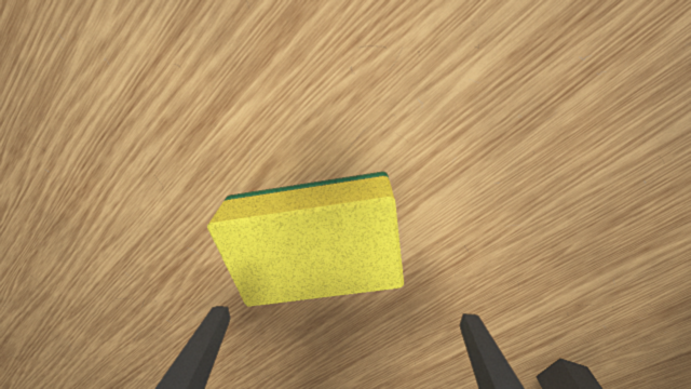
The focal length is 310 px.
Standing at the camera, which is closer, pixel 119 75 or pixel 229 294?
pixel 119 75

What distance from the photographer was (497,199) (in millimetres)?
206

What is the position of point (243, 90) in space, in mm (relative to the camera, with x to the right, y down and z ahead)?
(-57, -58, 170)

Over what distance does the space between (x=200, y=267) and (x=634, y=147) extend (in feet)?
1.001

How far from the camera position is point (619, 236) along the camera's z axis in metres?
0.221

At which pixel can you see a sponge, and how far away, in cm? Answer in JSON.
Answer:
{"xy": [311, 239], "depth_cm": 17.8}

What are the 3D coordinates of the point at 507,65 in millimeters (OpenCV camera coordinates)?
(87, -69, 164)

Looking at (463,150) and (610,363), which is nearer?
(463,150)

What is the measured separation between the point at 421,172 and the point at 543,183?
0.266 ft

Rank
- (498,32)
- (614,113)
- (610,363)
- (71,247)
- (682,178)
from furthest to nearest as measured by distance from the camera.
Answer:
(610,363) > (71,247) > (682,178) > (614,113) > (498,32)

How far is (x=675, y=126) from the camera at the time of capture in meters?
0.181

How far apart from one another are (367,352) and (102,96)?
0.285 metres

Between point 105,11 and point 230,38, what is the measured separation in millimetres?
61

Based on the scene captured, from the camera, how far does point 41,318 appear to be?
0.868 ft

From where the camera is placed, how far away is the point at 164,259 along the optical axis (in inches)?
9.12

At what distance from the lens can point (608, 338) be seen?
0.921 feet

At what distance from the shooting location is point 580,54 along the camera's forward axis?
0.528ft

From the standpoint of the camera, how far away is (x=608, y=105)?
174 mm
